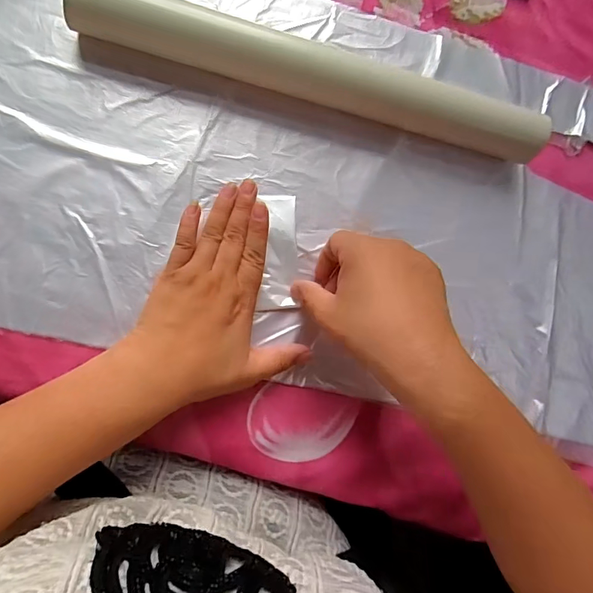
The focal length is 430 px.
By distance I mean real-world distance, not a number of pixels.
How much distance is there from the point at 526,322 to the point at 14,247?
392 millimetres

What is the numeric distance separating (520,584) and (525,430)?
93 millimetres

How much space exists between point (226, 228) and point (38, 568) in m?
0.213

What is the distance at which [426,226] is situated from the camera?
348 mm

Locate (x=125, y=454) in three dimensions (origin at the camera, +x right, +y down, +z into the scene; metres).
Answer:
(-0.131, 0.119, 0.324)

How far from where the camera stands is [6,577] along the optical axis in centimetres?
18.5

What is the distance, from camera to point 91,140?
0.287m

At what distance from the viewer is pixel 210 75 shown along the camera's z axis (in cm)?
30.8

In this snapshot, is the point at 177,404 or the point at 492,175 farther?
the point at 492,175

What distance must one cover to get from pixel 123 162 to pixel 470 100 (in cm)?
26.4

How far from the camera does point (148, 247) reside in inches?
11.82

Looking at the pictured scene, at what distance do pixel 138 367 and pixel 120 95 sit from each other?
0.645ft

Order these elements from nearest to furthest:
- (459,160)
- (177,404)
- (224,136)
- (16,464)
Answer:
(16,464) < (177,404) < (224,136) < (459,160)

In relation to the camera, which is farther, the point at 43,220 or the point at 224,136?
the point at 224,136

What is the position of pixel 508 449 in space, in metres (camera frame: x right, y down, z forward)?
(0.110, 0.080, 0.238)

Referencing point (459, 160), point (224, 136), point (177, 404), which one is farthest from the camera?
point (459, 160)

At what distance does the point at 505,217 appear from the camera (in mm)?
362

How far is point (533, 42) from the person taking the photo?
1.214 ft

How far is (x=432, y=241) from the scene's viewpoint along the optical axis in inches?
13.71

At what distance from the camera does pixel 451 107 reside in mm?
329

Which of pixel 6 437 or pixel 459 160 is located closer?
pixel 6 437

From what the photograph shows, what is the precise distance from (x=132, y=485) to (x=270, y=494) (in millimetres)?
103

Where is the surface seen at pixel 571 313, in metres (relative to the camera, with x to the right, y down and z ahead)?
(0.223, 0.013, 0.368)
